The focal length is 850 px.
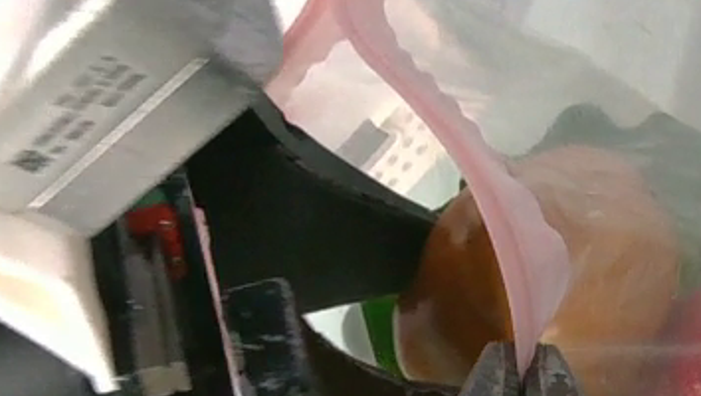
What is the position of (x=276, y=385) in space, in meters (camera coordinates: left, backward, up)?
(0.011, -0.131, -0.028)

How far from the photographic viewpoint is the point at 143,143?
0.379ft

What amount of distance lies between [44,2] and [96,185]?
0.085 ft

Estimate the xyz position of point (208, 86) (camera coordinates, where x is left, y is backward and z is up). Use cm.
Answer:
(1.7, -11.2, 1.4)

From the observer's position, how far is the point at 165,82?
0.358 feet

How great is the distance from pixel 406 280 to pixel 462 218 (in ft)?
0.09

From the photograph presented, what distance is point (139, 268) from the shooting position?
149 millimetres

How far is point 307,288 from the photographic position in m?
0.24

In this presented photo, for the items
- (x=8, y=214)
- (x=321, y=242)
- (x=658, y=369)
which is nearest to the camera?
(x=8, y=214)

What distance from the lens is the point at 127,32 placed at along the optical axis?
0.10 m

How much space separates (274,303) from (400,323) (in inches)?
4.15

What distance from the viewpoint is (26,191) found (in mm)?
115

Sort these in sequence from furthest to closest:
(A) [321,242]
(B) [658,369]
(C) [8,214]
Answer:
(A) [321,242], (B) [658,369], (C) [8,214]

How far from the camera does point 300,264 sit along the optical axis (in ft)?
0.75

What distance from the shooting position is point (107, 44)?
0.336 feet

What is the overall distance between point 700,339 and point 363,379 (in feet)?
0.29

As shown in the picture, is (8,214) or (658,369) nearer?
(8,214)

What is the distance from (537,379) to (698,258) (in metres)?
0.11

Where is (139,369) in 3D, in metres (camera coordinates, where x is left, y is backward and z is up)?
(0.031, -0.137, -0.026)

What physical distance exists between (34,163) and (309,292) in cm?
13.2

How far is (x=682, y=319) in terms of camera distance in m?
0.20

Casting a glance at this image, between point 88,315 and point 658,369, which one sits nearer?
point 88,315

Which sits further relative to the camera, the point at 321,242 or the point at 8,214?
the point at 321,242
